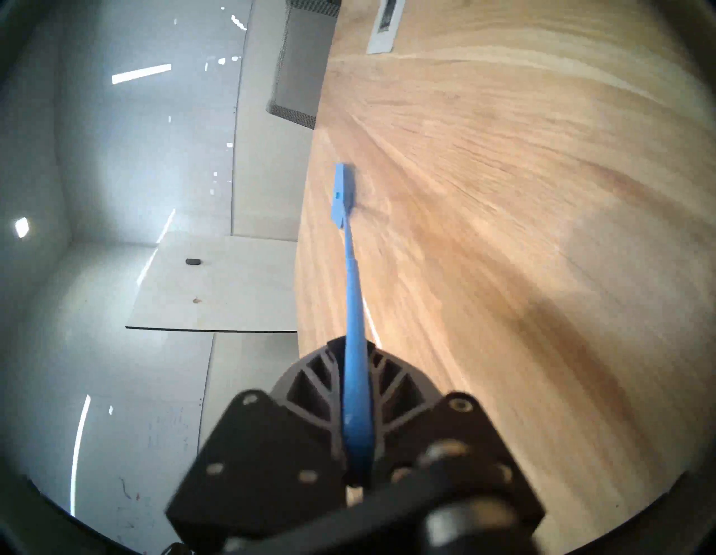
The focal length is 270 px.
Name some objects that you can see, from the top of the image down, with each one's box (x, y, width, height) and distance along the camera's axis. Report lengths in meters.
white metal plate: [367, 0, 38, 54]; 0.341 m
gray mesh chair: [267, 0, 73, 129]; 0.907 m
white metal plate: [126, 232, 171, 100]; 2.134 m

